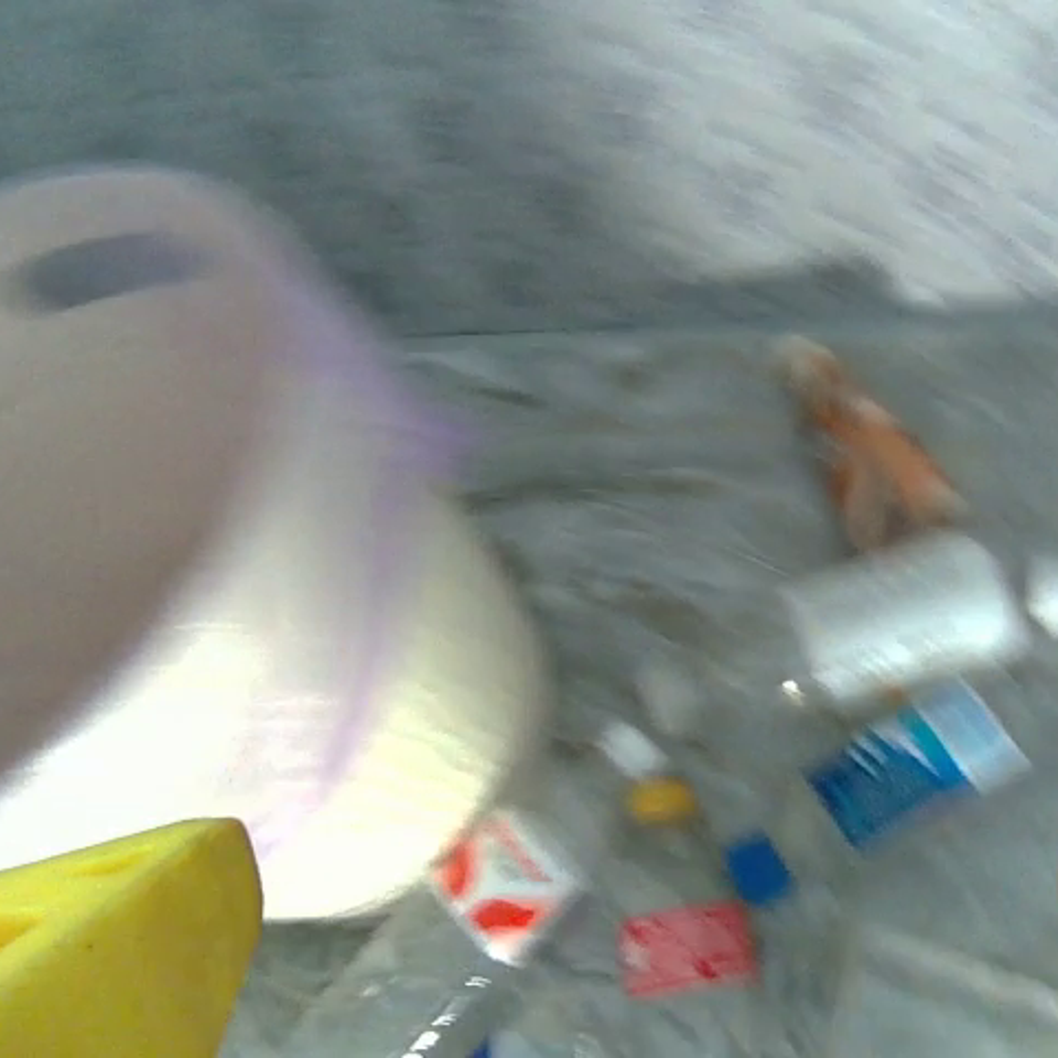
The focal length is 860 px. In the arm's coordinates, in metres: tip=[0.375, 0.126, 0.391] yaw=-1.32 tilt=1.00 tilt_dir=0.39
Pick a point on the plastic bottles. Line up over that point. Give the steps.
Plastic bottles: pixel (904, 620)
Where the gripper would land: (831, 997)
Gap right in the image ≈ 0.057 m
Gap up in the image ≈ 0.158 m
Image right, in the arm's axes = (cos(yaw), sin(yaw)) = (cos(-1.32), sin(-1.32)) = (0.248, -0.969)
Image up, in the arm's axes = (-sin(yaw), cos(yaw)) = (0.969, 0.248)
Move = gap right × image right + gap up × image up = 0.057 × (0.248, -0.969) + 0.158 × (0.969, 0.248) = (0.167, -0.016) m
Target = tip + move = (0.375, 0.126) + (0.167, -0.016) = (0.542, 0.110) m
Distance to move = √(0.167² + (-0.016)²) = 0.168 m
Lined up before moving (within 0.02 m)? 0.168 ≥ 0.02, so no
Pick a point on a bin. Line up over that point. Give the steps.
Bin: pixel (146, 554)
Where the gripper would land: (831, 997)
Gap right in the image ≈ -0.303 m
Gap up in the image ≈ 0.192 m
Image right, in the arm's axes = (cos(yaw), sin(yaw)) = (cos(-1.32), sin(-1.32)) = (0.248, -0.969)
Image up, in the arm's axes = (-sin(yaw), cos(yaw)) = (0.969, 0.248)
Move = gap right × image right + gap up × image up = -0.303 × (0.248, -0.969) + 0.192 × (0.969, 0.248) = (0.111, 0.341) m
Target = tip + move = (0.375, 0.126) + (0.111, 0.341) = (0.486, 0.467) m
Distance to move = √(0.111² + 0.341²) = 0.359 m
Lined up before moving (within 0.02 m)? 0.359 ≥ 0.02, so no
